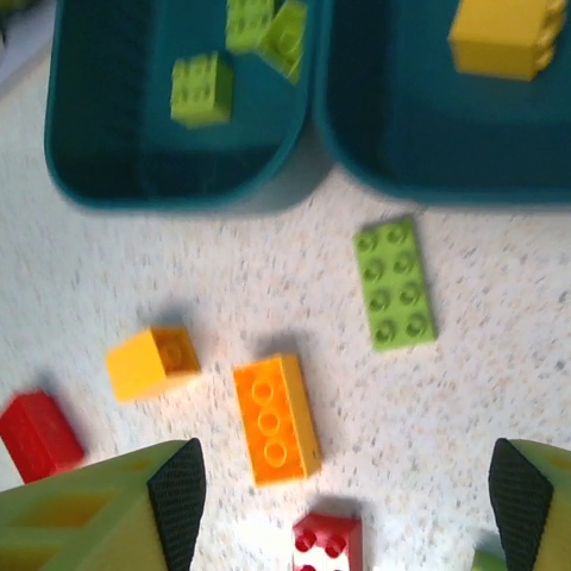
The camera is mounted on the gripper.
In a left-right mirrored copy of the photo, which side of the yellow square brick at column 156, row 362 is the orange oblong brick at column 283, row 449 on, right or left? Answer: Left
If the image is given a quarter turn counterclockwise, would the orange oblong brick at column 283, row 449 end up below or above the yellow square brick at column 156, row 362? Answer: Above
